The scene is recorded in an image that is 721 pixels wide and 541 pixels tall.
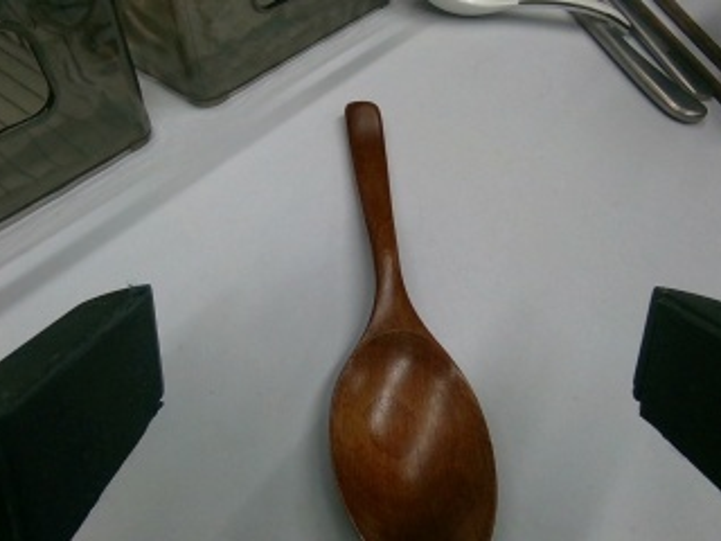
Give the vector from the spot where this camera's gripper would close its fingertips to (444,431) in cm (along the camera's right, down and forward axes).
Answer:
(1.4, 3.5, 1.5)

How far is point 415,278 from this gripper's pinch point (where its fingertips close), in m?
0.059

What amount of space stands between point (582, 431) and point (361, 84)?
0.179m

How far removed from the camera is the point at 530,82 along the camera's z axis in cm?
24.9

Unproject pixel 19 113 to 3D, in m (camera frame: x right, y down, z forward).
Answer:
(-0.146, -0.067, 0.205)

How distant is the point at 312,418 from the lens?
140 millimetres

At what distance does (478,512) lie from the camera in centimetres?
11.7

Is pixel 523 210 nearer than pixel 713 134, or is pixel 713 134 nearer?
pixel 523 210

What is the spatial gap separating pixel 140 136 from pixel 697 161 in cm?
24.4

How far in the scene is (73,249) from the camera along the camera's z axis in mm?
169

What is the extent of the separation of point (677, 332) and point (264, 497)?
0.336 feet

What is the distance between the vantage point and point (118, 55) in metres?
0.172

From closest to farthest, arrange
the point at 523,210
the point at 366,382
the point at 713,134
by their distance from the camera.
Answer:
the point at 366,382, the point at 523,210, the point at 713,134

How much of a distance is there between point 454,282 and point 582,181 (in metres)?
0.083

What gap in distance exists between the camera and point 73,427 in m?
0.063

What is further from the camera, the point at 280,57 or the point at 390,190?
the point at 280,57

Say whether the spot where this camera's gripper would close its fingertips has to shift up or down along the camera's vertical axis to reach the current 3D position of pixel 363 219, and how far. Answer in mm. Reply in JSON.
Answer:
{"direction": "up", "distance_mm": 27}

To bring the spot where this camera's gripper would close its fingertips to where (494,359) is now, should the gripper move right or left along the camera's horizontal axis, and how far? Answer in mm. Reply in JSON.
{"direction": "right", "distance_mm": 34}

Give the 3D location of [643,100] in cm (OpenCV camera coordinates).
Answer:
(14.3, -8.6, 24.7)

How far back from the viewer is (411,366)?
13.8 cm

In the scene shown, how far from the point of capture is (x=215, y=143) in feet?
0.676

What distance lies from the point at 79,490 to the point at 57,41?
0.147 m

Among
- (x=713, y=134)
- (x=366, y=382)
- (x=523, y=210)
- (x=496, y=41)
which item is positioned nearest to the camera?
(x=366, y=382)

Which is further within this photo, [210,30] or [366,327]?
[210,30]

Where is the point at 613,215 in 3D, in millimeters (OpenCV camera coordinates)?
(102, -22, 197)

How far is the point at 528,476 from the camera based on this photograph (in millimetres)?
135

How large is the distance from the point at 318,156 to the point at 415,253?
62 millimetres
